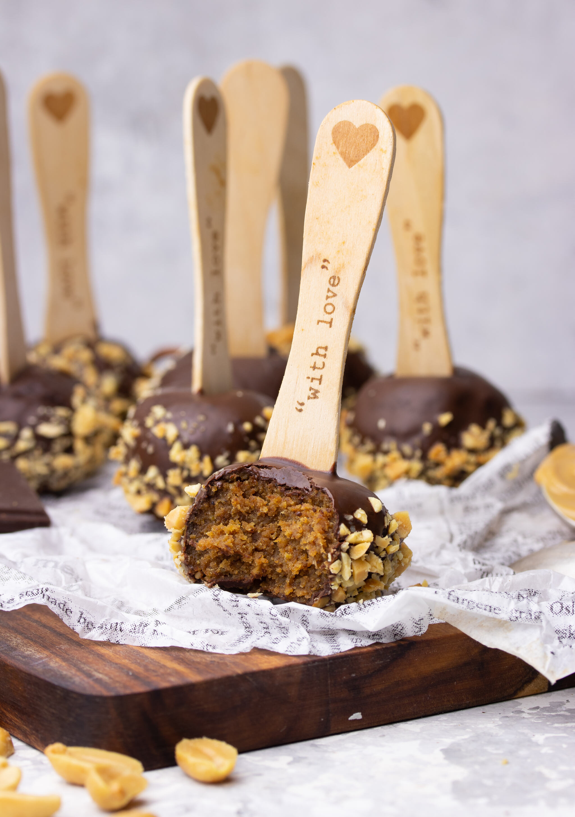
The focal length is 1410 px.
- distance from camera to the bitten cake pop at [301, 444]: 274 millimetres.
- the wooden popsicle stick at [330, 277] → the bitten cake pop at [301, 444] length: 33 millimetres.
- sensor-to-wooden popsicle stick at [330, 277] distance: 270 millimetres.
- the surface at [305, 672] to the halved peanut at [86, 761] dist: 41 millimetres.
